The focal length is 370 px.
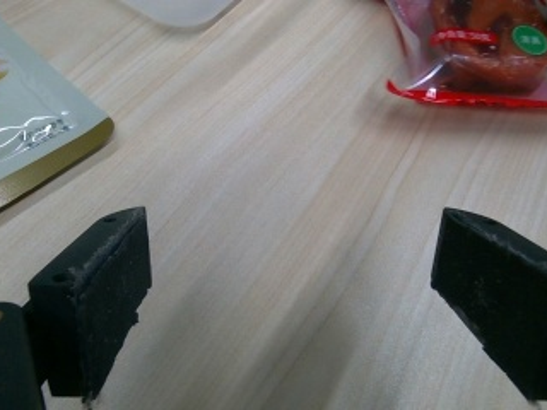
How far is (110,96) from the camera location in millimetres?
157

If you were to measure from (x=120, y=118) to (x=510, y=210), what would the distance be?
0.168 metres

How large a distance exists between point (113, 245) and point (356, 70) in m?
0.150

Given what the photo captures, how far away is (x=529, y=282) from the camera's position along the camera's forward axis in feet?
0.226

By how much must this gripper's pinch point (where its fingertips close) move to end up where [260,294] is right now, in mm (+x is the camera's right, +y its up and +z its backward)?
(-10, -23, -15)

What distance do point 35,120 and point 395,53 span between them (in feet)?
0.557

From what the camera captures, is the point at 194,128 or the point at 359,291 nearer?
the point at 359,291

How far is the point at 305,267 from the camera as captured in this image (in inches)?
5.31

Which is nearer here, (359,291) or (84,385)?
(84,385)

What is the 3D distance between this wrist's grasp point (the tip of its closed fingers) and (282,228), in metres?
0.027

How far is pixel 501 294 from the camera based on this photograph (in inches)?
2.96

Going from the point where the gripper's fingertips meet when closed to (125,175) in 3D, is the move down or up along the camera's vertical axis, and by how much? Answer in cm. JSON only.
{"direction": "up", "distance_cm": 1.9}

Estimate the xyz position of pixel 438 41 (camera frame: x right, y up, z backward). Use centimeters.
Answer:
(7.4, 7.4, -17.0)

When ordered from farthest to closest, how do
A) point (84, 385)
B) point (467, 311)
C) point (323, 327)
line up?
point (323, 327), point (467, 311), point (84, 385)

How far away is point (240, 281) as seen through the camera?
13.0cm

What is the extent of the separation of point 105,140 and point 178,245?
5.3 cm

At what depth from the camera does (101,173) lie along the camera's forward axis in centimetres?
14.1

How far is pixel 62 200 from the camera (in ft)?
0.438

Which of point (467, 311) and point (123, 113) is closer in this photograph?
point (467, 311)

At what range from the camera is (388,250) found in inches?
5.61

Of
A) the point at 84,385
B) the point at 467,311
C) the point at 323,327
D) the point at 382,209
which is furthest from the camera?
the point at 382,209

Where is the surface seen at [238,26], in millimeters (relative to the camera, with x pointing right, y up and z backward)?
(-18, 90, -187)

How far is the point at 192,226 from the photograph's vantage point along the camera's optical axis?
0.136 metres

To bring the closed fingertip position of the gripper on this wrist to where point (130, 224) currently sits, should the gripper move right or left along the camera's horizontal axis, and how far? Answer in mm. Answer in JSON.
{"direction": "left", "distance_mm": 38}

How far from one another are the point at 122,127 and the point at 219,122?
4.0cm

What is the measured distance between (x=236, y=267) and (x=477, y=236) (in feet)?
0.254

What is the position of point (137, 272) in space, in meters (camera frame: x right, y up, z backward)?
(-0.032, -0.016, -0.086)
